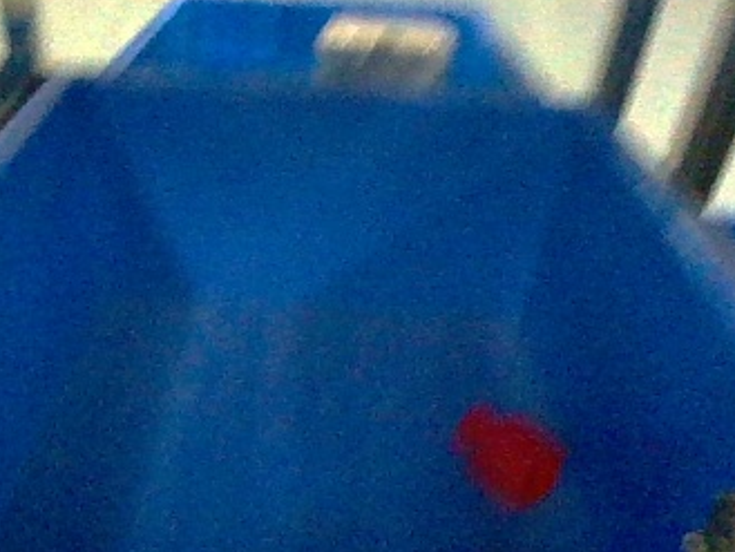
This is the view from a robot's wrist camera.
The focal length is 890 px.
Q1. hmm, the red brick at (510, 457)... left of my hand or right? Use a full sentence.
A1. To line up with the red brick at (510, 457), the gripper must shift right.

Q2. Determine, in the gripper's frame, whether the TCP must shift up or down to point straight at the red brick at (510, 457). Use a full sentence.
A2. In gripper coordinates, pointing straight at the red brick at (510, 457) requires the gripper to move down.

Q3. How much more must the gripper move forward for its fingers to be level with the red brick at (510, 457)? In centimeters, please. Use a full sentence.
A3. The remaining forward travel before the fingers are even with the red brick at (510, 457) is 30.9 centimeters.

